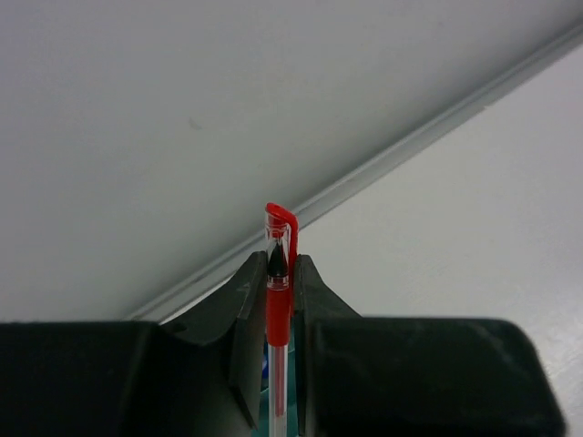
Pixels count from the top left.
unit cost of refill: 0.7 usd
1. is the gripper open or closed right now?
it's closed around the object it's holding.
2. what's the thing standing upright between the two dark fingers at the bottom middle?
a pen
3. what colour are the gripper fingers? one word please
black
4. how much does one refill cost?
one refill costs 0.7 usd.
5. How far away does the red pen at (279, 274) sit from the point where this was shot? Round it.
6 inches
6. Ranking the surface at (179, 240) and the surface at (160, 49) by distance from the camera, which comes out farther?
the surface at (179, 240)
